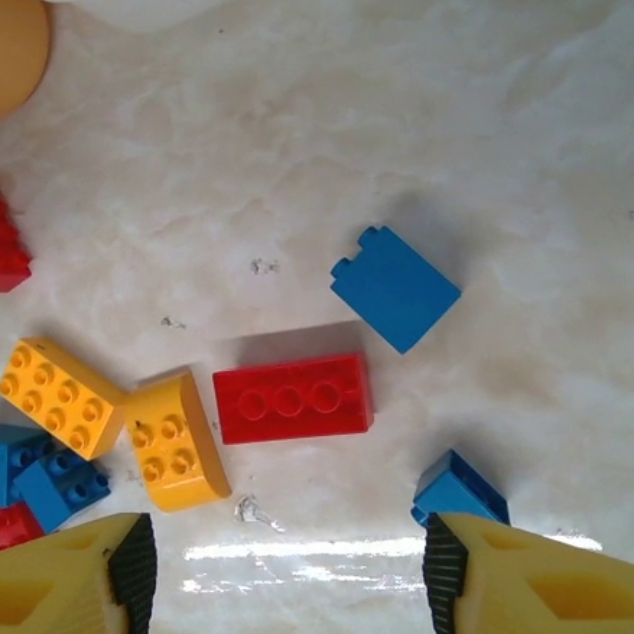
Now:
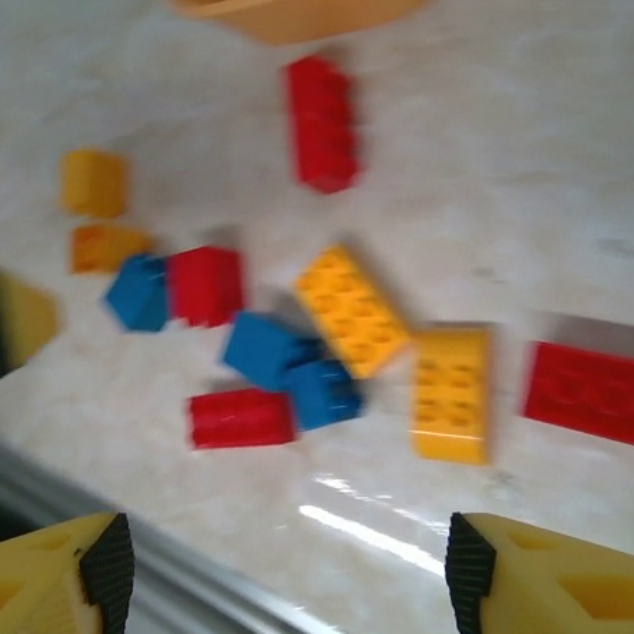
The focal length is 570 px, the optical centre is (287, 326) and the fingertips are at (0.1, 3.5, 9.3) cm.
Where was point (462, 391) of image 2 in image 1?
[175, 439]
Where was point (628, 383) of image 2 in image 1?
[296, 383]
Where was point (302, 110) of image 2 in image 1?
out of view
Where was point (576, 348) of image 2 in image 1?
[249, 368]
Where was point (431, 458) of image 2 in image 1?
[178, 509]
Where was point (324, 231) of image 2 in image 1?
[18, 326]
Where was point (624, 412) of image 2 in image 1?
[300, 410]
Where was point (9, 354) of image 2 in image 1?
out of view
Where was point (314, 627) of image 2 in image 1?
out of view
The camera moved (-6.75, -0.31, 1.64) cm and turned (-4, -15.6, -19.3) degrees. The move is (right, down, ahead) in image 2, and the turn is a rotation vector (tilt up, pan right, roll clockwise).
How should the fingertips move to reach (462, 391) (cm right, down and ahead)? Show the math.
Match in image 1: (175, 439)
Lens distortion: small
Corrected for the turn = (175, 439) rotated by (4, 15.6, 19.3) degrees = (306, 380)
Parallax in x = 306 - 462 = -156 px
Pixels from centre = 306 - 287 = 19 px
Depth = (focal length * move right - pixels from centre * move ahead) / parallax = (570 * (-6.75) - 19 * 1.64) / (-156) = (-3847.5 - 31.16) / (-156) = -3878.66 / (-156) = 24.9 cm
Right of the camera = (x - centre x) * depth / focal length = (462 - 287) * 24.9 / 570 = 7.6 cm
Down from the camera = (y - centre y) * depth / focal length = (391 - 326) * 24.9 / 570 = 2.8 cm
Offset = (right, down, depth) - fingertips = (7.6, 2.8, 24.9) - (0.1, 3.5, 9.3) = (7.5, -0.7, 15.6) cm
Between the fingers? no
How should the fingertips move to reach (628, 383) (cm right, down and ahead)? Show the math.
Match in image 1: (296, 383)
Lens distortion: small
Corrected for the turn = (296, 383) rotated by (4, 15.6, 19.3) degrees = (439, 371)
Parallax in x = 439 - 628 = -189 px
Pixels from centre = 439 - 287 = 152 px
Depth = (focal length * move right - pixels from centre * move ahead) / parallax = (570 * (-6.75) - 152 * 1.64) / (-189) = (-3847.5 - 249.28) / (-189) = -4096.78 / (-189) = 21.7 cm
Right of the camera = (x - centre x) * depth / focal length = (628 - 287) * 21.7 / 570 = 13.0 cm
Down from the camera = (y - centre y) * depth / focal length = (383 - 326) * 21.7 / 570 = 2.2 cm
Offset = (right, down, depth) - fingertips = (13.0, 2.2, 21.7) - (0.1, 3.5, 9.3) = (12.9, -1.3, 12.4) cm
Between the fingers? no
